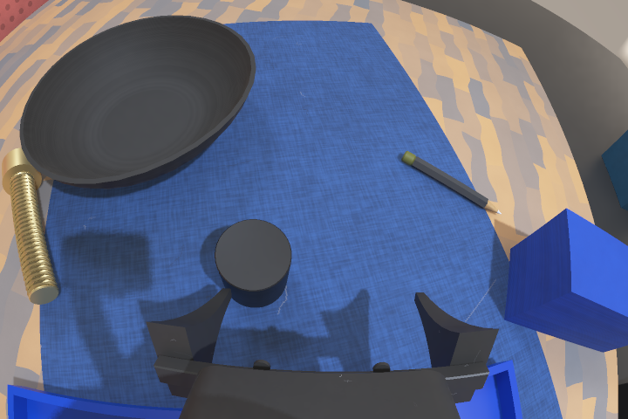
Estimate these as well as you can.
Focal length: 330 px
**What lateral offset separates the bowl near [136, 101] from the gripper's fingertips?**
Left by 14.6 cm

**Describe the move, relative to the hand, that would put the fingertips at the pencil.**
Right by 8.8 cm, up by 2.9 cm, forward by 9.7 cm

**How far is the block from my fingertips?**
Approx. 13.9 cm

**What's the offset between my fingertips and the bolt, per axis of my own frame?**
Left by 17.1 cm, up by 2.8 cm, forward by 0.4 cm

